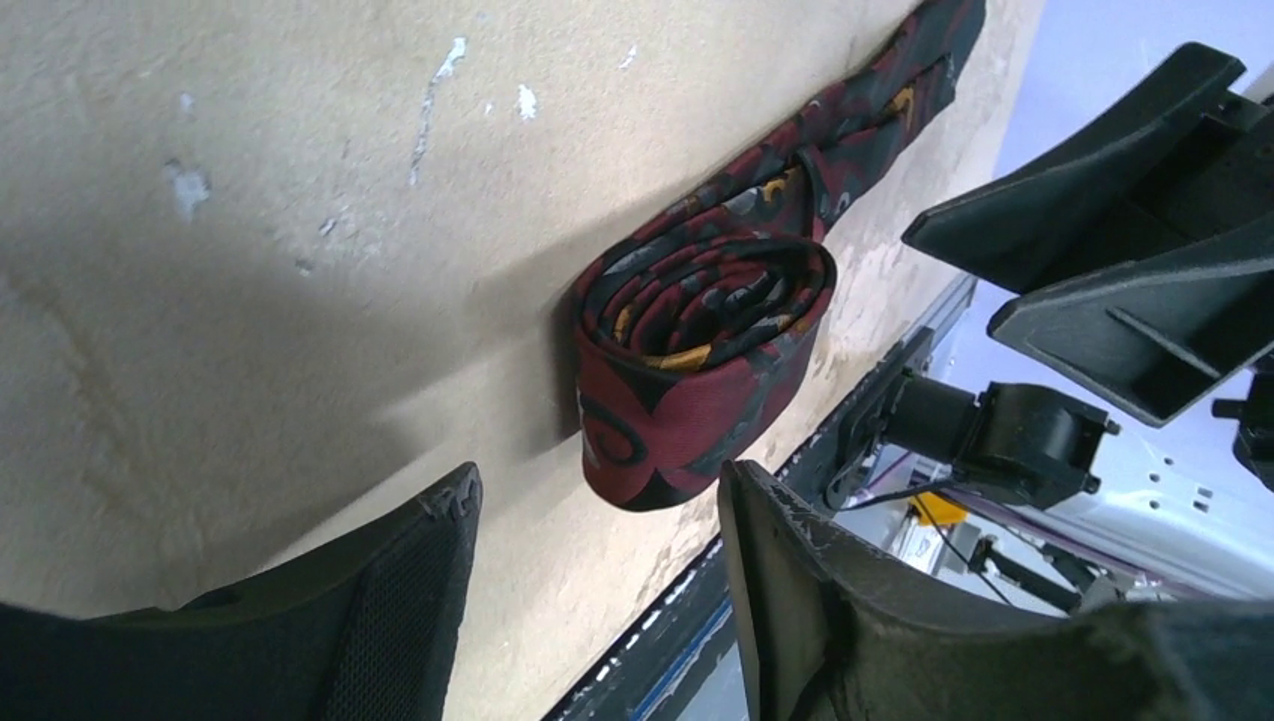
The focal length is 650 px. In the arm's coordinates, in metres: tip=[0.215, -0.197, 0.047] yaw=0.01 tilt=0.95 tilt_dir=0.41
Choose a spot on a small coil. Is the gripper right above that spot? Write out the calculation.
Small coil: pixel (699, 353)
Going straight down, the gripper lands at: (492, 413)
Gap right in the image ~ 0.030 m
Gap up in the image ~ 0.020 m
Image right, in the arm's axes = (cos(yaw), sin(yaw)) = (cos(0.01), sin(0.01)) = (1.000, 0.010)
Image up, in the arm's axes = (-sin(yaw), cos(yaw)) = (-0.010, 1.000)
Move = gap right * image right + gap up * image up = 0.030 * (1.000, 0.010) + 0.020 * (-0.010, 1.000) = (0.030, 0.020) m
New position = tip + move = (0.215, -0.197) + (0.030, 0.020) = (0.245, -0.177) m
Distance to move = sqrt(0.030**2 + 0.020**2) = 0.036 m
Lined up (within 0.02 m)? 0.036 >= 0.02, so no
